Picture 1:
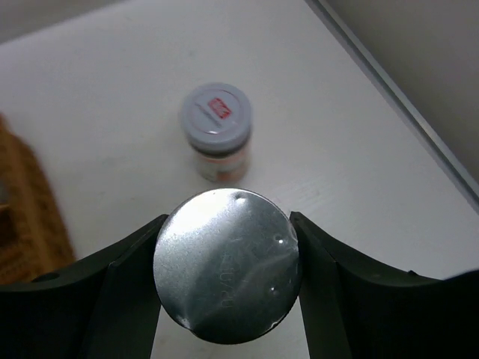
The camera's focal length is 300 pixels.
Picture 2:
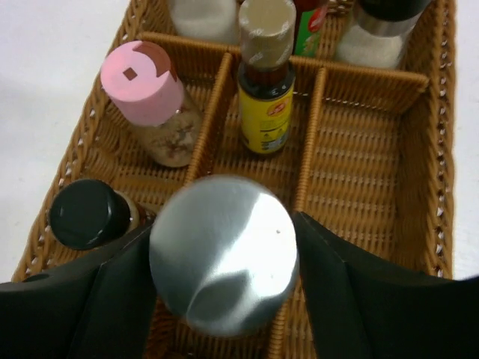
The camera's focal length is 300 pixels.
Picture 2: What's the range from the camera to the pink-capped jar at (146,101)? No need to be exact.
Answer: Its depth is about 0.19m.
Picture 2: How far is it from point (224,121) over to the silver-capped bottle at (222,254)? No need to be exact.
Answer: Straight line: 0.20m.
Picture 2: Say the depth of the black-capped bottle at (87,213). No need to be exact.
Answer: That's 0.16m.
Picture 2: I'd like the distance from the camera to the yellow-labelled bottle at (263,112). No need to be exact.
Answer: The depth is 0.20m.
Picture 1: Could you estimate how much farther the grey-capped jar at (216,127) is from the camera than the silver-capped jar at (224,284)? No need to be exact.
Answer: Something like 0.14m.
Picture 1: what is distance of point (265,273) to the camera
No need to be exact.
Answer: Around 0.10m.
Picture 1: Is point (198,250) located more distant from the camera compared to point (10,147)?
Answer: No.
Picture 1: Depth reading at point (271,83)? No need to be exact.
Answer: Approximately 0.37m.
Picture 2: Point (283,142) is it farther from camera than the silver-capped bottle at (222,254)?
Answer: Yes.
